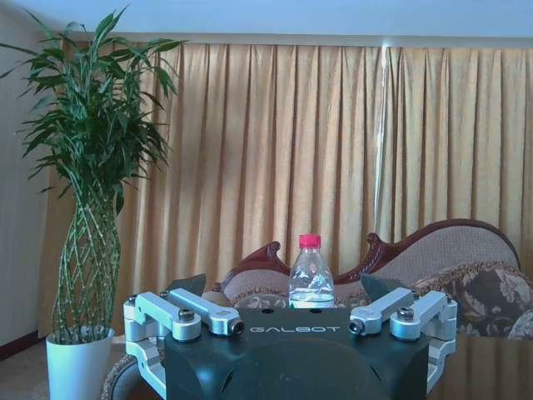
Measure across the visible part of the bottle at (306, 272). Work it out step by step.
Actual size ≈ 5.8 cm
Edges: (291, 272), (331, 272)
Apparent size = 331 - 291 = 40 px
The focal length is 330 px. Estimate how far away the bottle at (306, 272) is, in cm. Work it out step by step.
Depth = focal length × actual size / apparent size = 330 × 5.8 / 40 = 47.9 cm
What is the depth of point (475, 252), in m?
1.74
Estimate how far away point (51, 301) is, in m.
2.44
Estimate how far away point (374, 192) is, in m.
2.38
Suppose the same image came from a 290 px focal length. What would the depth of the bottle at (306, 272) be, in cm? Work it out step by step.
Depth = focal length × actual size / apparent size = 290 × 5.8 / 40 = 42.0 cm
